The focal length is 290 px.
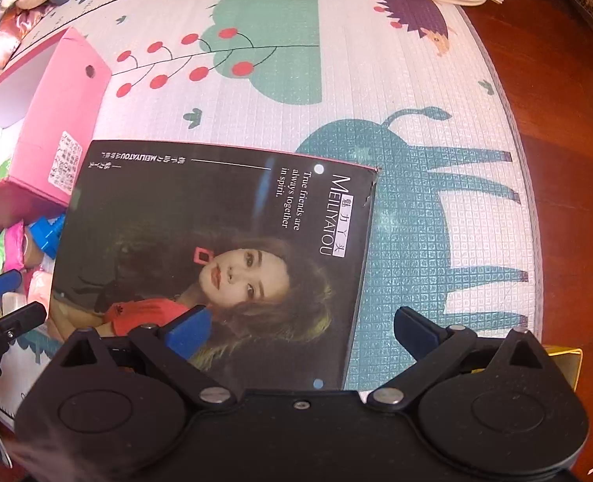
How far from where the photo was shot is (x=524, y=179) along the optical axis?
24.5cm

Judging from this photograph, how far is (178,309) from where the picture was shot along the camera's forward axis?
202 millimetres

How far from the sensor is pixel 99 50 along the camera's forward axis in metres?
0.31

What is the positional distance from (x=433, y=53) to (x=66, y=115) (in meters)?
0.43

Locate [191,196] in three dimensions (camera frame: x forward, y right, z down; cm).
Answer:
(21.7, -8.2, -3.5)

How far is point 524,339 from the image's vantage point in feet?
0.22

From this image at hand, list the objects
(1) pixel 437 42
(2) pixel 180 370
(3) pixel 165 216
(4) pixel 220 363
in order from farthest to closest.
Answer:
1. (1) pixel 437 42
2. (3) pixel 165 216
3. (4) pixel 220 363
4. (2) pixel 180 370

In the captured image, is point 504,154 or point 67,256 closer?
point 67,256

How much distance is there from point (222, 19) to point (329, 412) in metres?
0.42

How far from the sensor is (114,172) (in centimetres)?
22.4

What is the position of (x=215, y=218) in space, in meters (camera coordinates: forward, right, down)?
(0.214, -0.061, -0.017)

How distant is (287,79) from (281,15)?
12.5 cm

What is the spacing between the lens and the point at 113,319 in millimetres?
201

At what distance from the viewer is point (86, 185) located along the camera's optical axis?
224 mm

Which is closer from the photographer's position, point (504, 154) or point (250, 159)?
point (250, 159)

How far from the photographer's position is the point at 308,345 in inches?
7.68

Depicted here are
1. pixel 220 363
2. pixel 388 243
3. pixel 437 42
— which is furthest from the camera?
pixel 437 42

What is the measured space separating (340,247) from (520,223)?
20.5cm

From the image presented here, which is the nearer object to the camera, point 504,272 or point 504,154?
point 504,272

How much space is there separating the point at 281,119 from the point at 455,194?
7.10 inches

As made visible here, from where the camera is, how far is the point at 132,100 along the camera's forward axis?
278 millimetres

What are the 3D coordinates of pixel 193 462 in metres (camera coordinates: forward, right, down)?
(0.037, -0.018, 0.038)

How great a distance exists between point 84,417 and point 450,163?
1.014 ft
